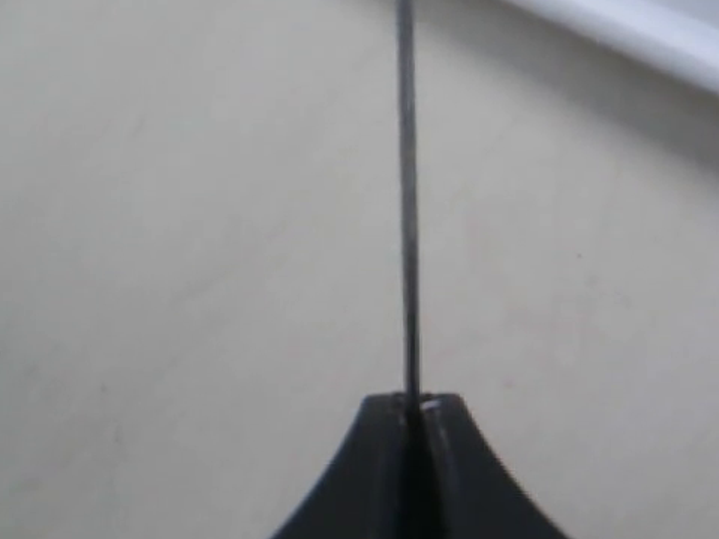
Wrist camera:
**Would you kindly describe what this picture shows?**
A dark gripper at the bottom holds a thin, dark grey strip or rod in front of a pale, slightly speckled surface, with a blurry white edge at the top right.

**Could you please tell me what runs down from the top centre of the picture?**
It looks like a thin, straight, dark grey rod or strip, though I can't tell exactly what it is.

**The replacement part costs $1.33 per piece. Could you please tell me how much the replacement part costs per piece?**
$1.33 per piece

**I want the one farther from the camera, the spot at pixel (385, 505) or the point @ (408, 151).**
The point @ (408, 151).

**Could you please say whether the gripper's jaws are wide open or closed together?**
The jaws are closed together.

